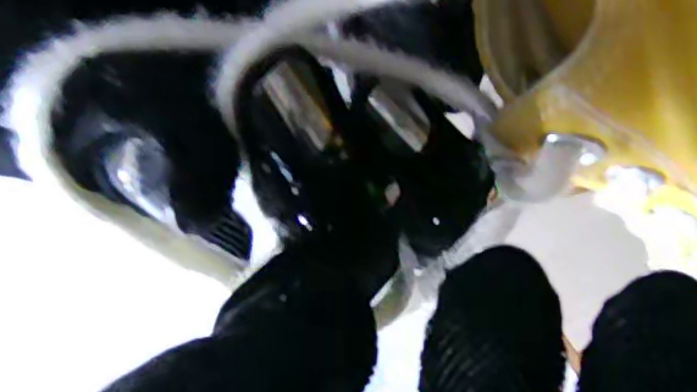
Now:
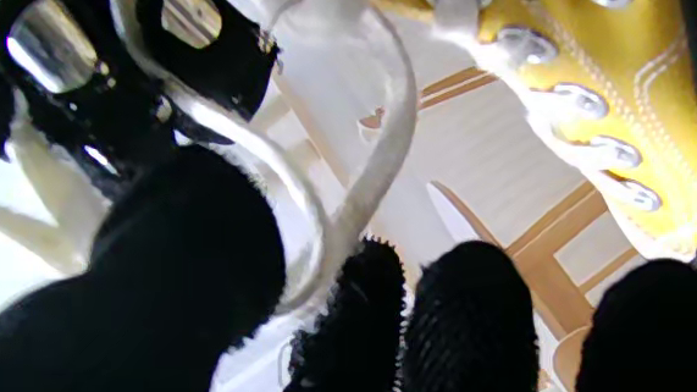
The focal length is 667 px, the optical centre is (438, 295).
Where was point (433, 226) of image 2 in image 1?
hidden
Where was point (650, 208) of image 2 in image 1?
out of view
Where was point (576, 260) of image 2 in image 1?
hidden
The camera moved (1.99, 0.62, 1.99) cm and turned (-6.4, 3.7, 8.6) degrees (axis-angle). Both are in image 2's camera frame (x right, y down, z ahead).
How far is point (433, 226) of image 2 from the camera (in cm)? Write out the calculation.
Match in image 1: hidden, so can't triangulate
Depth by eye ≈ 46.7 cm
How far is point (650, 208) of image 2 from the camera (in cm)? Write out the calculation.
Match in image 1: out of view, so can't triangulate
Depth by eye ≈ 14.6 cm
